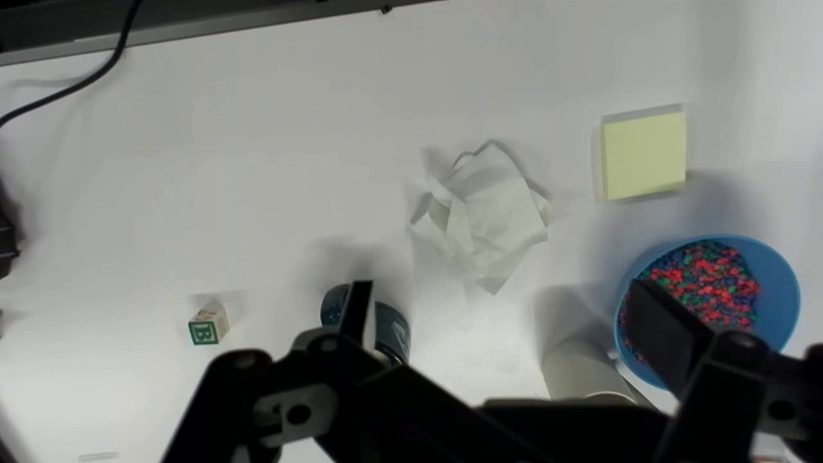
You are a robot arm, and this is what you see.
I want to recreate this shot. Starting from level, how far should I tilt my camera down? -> about 71 degrees
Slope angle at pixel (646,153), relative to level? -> about 1 degree
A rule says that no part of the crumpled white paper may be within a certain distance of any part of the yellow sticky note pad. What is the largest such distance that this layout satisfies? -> about 5.7 cm
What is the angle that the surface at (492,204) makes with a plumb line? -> about 88 degrees
